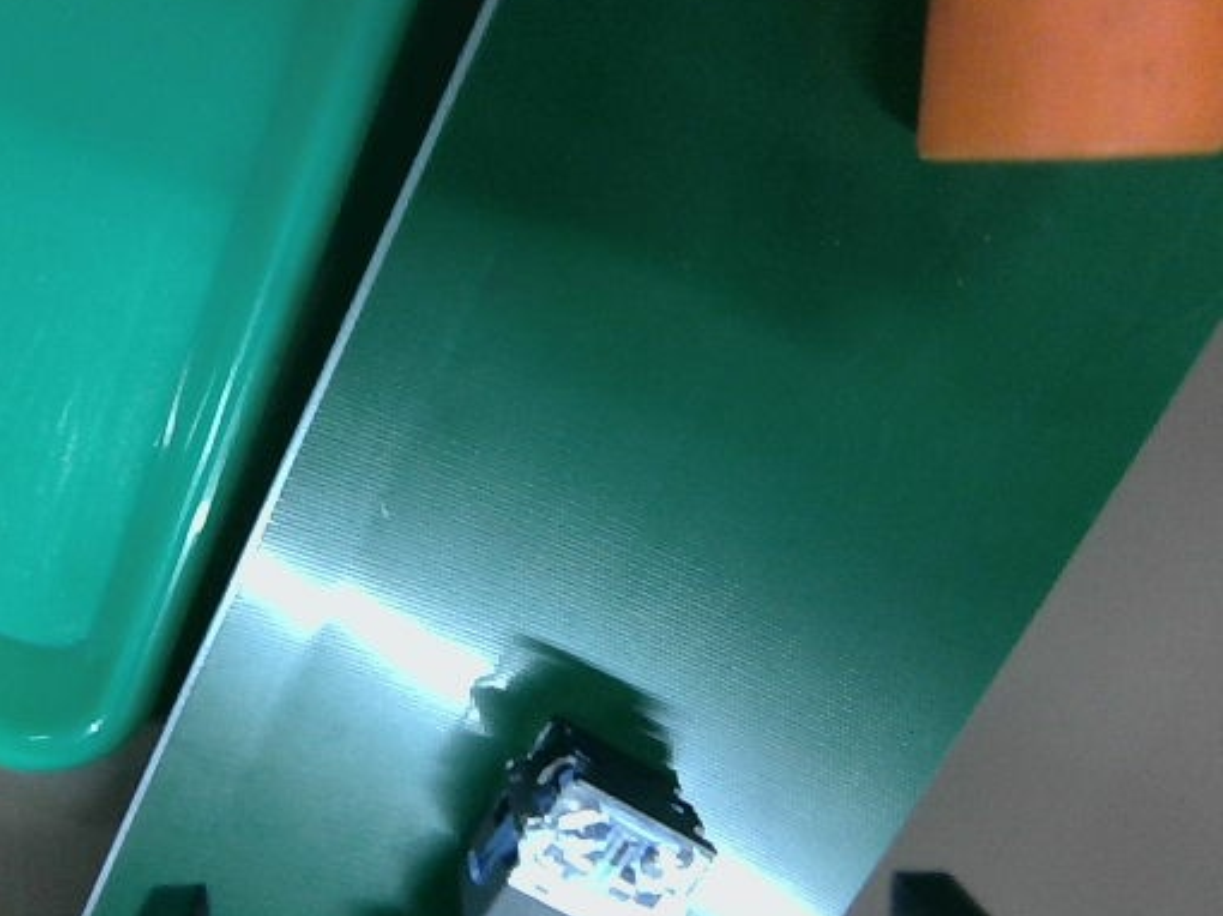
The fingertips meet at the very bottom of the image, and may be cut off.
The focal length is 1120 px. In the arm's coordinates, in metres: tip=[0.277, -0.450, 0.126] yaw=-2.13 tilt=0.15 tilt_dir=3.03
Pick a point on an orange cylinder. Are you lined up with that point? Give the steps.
Orange cylinder: pixel (1075, 34)
Spot straight below the gripper: (499, 712)
Error right in the picture ≈ 0.074 m
Error up in the picture ≈ 0.118 m
Picture right, in the arm's axes = (cos(yaw), sin(yaw)) = (cos(-2.13), sin(-2.13)) = (-0.531, -0.848)
Picture up, in the arm's axes = (-sin(yaw), cos(yaw)) = (0.848, -0.531)
Move = error right × picture right + error up × picture up = 0.074 × (-0.531, -0.848) + 0.118 × (0.848, -0.531) = (0.061, -0.125) m
Target = tip + move = (0.277, -0.450) + (0.061, -0.125) = (0.338, -0.575) m
Distance to move = √(0.061² + (-0.125)²) = 0.139 m
Lined up (within 0.02 m)? 0.139 ≥ 0.02, so no
